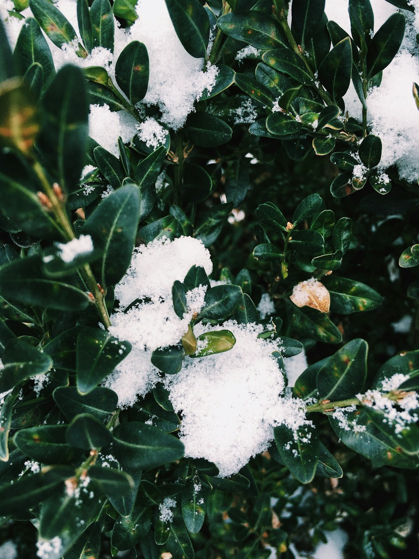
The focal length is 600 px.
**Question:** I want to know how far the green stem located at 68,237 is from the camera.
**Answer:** It's about 124 mm away.

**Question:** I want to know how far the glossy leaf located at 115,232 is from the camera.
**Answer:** It's about 132 mm away.

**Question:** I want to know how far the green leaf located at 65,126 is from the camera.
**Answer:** It's about 108 mm away.

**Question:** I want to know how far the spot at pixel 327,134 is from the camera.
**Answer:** It's about 169 mm away.

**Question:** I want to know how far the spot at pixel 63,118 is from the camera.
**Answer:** It's about 108 mm away.

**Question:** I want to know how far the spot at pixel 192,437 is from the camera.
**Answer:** It's about 161 mm away.

